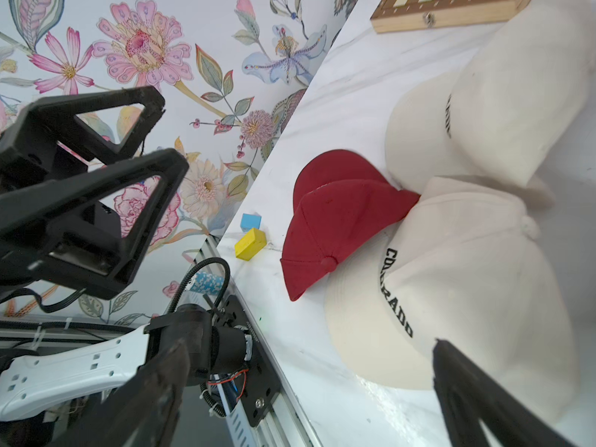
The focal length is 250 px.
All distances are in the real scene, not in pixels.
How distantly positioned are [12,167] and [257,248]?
361 mm

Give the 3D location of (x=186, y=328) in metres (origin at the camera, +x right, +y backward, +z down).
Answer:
(-0.144, -0.339, 0.127)

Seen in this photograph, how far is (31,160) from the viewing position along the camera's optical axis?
15.0cm

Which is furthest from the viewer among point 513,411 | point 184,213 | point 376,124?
point 184,213

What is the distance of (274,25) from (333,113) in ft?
0.844

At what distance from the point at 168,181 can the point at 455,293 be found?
0.193 metres

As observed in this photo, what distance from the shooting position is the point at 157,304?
2.232 feet

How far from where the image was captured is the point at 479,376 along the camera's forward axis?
7.3 cm

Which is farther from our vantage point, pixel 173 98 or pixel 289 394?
pixel 173 98

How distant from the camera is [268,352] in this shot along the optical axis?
398mm

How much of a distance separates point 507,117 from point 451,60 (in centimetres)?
21.2

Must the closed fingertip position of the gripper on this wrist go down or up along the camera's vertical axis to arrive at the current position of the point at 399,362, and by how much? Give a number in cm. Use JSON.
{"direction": "down", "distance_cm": 8.8}

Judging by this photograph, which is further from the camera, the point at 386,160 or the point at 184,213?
the point at 184,213

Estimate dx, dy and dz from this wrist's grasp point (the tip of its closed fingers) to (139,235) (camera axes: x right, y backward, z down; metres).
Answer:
(-0.095, -0.051, -0.041)

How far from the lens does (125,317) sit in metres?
0.649

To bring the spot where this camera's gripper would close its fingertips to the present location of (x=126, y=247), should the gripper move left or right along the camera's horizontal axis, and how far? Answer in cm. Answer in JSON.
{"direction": "left", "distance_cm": 10.3}

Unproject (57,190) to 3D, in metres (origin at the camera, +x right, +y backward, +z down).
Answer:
(-0.104, -0.113, -0.013)

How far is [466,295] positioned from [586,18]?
0.691 feet

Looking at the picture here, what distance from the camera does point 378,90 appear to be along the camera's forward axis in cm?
41.6

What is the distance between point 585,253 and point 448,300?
0.134 meters

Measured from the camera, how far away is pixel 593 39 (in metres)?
0.163

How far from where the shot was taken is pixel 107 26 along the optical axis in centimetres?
42.5

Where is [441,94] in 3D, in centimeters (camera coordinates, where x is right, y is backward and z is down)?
(19.5, -32.2, -16.3)

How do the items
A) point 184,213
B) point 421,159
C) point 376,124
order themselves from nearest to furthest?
point 421,159 < point 376,124 < point 184,213

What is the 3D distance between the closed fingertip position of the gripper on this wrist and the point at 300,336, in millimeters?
290

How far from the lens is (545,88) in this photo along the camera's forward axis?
17.0cm

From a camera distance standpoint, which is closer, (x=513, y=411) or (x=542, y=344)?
(x=513, y=411)
